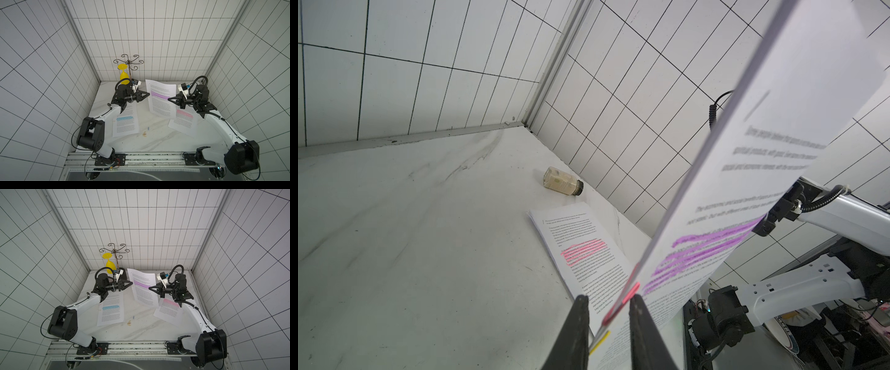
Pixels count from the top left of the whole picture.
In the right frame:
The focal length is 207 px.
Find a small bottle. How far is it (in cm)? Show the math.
Pixel: (563, 181)
Edges: (544, 175), (582, 190)
Apparent span = sqrt((582 - 544)^2 + (190 - 175)^2) = 41 px
Actual span ≈ 11.5 cm
Depth = focal length * actual span / apparent span = 207 * 11.5 / 41 = 58.1 cm
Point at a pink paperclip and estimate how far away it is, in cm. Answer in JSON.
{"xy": [632, 290], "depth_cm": 9.2}
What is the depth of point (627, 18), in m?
0.600
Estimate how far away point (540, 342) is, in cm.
30.6
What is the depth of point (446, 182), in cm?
39.2
